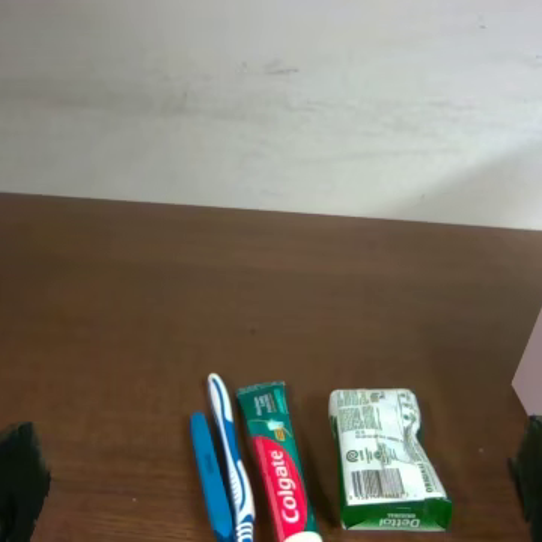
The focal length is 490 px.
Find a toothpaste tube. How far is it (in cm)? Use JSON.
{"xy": [261, 398], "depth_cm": 32.8}
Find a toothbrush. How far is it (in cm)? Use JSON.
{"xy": [241, 494], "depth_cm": 26.1}
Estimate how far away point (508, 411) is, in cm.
34.3
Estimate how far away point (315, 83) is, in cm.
55.6
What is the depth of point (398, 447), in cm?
27.2
